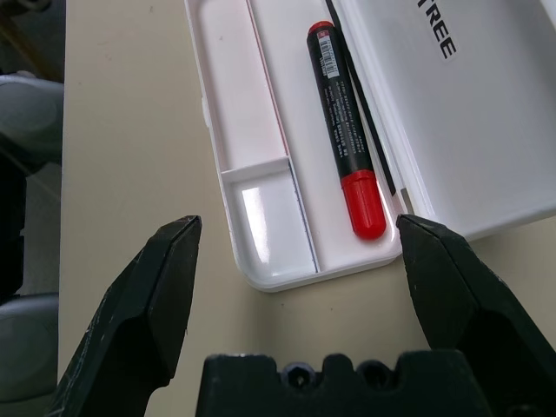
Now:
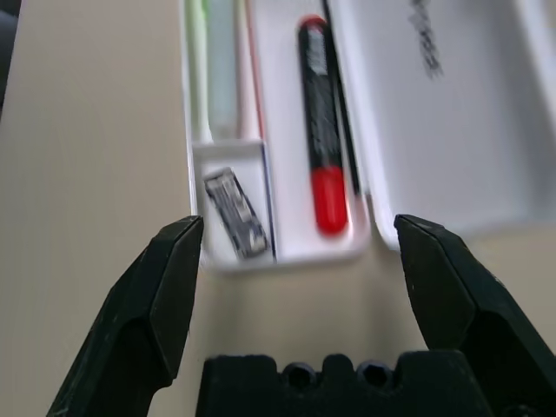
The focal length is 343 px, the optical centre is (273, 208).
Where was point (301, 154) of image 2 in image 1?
[329, 162]
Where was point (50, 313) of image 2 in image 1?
hidden
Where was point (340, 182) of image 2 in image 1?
[372, 184]
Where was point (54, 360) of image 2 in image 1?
hidden
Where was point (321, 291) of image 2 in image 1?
[370, 298]
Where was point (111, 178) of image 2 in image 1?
[156, 215]
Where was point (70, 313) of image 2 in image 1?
hidden
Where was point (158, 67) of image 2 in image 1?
[183, 105]
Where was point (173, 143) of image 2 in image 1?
[206, 173]
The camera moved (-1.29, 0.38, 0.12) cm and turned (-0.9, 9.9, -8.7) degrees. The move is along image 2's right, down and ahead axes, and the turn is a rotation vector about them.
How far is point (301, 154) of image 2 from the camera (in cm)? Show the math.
Match in image 1: (329, 162)
Lens distortion: small
With the camera's turn undone = (329, 162) rotated by (0.9, -9.9, 8.7) degrees = (276, 162)
Disparity in x = 276 - 301 = -25 px
Pixels from centre = 276 - 273 = 3 px
Depth = (focal length * move right - pixels from centre * move ahead) / disparity = (343 * (-1.29) - 3 * 0.12) / (-25) = (-442.47 - 0.36) / (-25) = -442.83 / (-25) = 17.7 cm
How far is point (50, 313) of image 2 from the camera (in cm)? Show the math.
Match in image 1: hidden, so can't triangulate
Depth by eye ≈ 14.8 cm
